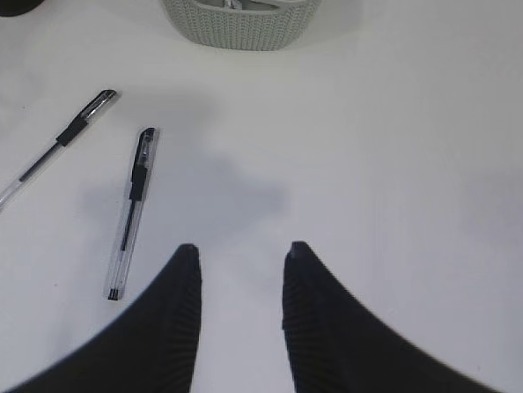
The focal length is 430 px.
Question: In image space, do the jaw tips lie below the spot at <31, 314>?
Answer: no

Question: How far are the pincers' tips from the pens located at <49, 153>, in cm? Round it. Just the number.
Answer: 32

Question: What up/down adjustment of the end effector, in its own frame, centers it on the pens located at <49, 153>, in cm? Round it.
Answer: 8 down

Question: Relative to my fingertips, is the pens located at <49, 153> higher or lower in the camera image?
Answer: higher

